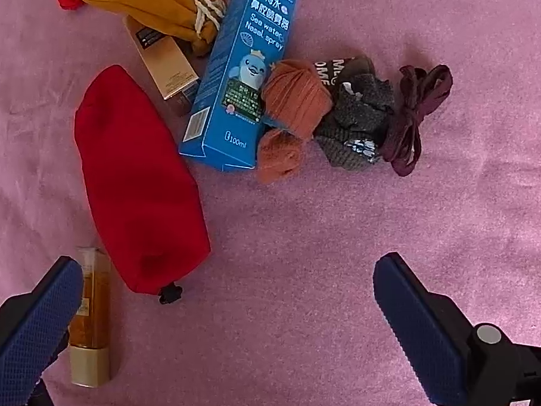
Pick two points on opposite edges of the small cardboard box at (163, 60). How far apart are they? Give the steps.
Physical size ≈ 3.4 cm
Opposite edges: (147, 70), (181, 51)
Size in pixels = sqrt((181 - 147)^2 + (70 - 51)^2) = 39 px
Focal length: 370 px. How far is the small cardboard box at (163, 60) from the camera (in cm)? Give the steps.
Distance from the camera = focal length * physical size / size in pixels = 370 * 3.4 / 39 = 32.3 cm
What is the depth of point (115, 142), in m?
0.299
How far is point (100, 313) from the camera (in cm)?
26.4
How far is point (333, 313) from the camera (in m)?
0.234
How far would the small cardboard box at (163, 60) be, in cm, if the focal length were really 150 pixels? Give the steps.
Distance from the camera = focal length * physical size / size in pixels = 150 * 3.4 / 39 = 13.1 cm
